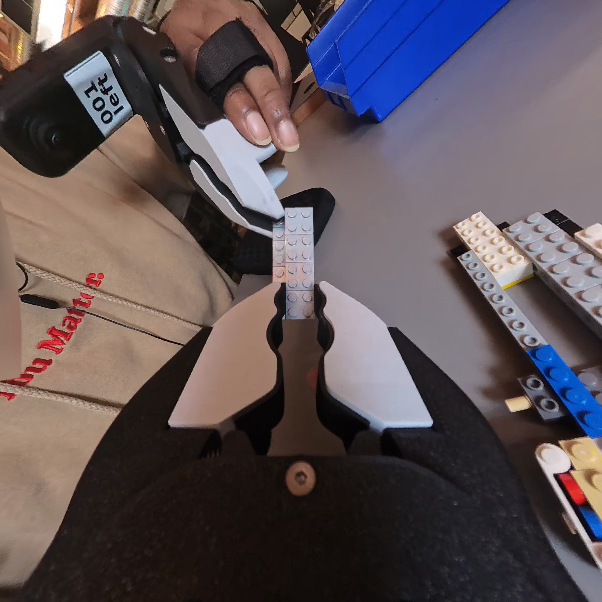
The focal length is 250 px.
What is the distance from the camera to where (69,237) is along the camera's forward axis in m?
0.24

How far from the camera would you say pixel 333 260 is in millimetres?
250

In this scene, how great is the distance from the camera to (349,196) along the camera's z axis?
29.1 centimetres

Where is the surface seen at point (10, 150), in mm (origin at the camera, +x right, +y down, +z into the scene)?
(-162, -84, 141)

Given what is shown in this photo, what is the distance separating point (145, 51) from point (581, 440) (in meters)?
0.24

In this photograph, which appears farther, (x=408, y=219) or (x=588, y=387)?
(x=408, y=219)

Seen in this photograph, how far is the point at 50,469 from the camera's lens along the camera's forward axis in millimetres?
194

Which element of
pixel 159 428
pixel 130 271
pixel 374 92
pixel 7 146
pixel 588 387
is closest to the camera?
pixel 159 428

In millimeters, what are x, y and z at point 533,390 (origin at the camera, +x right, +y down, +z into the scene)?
(91, 35, 99)

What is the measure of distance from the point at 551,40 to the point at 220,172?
28.7 cm

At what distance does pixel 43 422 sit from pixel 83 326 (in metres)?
0.08

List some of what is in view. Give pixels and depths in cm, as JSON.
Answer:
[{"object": "grey tabletop", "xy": [423, 163], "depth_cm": 23.2}, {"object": "narrower grey strip", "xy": [279, 254], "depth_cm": 14.9}, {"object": "blue bin", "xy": [391, 55], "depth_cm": 28.1}, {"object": "grey studded plate strip", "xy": [299, 254], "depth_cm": 14.4}]

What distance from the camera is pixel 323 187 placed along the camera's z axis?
1.155 feet

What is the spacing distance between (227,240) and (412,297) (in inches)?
45.16

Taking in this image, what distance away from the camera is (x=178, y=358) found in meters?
0.08

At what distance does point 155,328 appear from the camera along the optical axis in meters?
0.27

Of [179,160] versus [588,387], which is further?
[179,160]

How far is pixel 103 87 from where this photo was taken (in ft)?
0.53
